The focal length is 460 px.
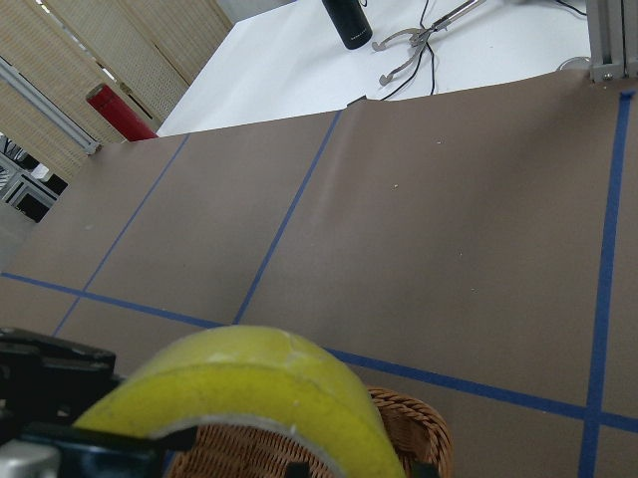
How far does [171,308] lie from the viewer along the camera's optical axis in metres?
0.676

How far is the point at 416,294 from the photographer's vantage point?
19.06 inches

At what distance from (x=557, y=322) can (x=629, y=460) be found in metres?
0.114

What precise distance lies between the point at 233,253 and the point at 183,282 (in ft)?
0.307

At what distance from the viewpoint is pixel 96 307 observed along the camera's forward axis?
783 millimetres

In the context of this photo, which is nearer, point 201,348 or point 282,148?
point 201,348

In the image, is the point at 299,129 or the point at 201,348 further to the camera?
the point at 299,129

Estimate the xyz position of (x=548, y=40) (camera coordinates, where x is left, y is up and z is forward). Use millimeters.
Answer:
(-382, 328, 762)

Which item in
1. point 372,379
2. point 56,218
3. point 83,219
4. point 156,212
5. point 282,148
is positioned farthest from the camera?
point 56,218

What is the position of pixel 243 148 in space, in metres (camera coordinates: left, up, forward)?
(0.139, 0.163, 0.846)

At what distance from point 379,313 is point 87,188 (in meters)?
0.907

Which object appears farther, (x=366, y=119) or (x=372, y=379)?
(x=366, y=119)

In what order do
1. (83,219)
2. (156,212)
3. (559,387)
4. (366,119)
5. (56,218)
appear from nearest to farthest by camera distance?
(559,387) → (366,119) → (156,212) → (83,219) → (56,218)

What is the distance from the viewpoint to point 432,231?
52.2 cm

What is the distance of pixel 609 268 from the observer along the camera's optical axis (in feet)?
1.316

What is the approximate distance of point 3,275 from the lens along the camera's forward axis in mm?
1065

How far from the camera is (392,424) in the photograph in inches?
14.78

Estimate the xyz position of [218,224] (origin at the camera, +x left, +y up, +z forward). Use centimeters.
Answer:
(16.2, 2.1, 74.2)

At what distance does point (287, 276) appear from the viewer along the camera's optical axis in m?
0.595

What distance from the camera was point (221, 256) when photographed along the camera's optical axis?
0.690 metres

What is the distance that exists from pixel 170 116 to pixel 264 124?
26.73 inches

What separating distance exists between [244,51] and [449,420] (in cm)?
130.4

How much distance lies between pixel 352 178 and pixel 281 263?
0.154 m
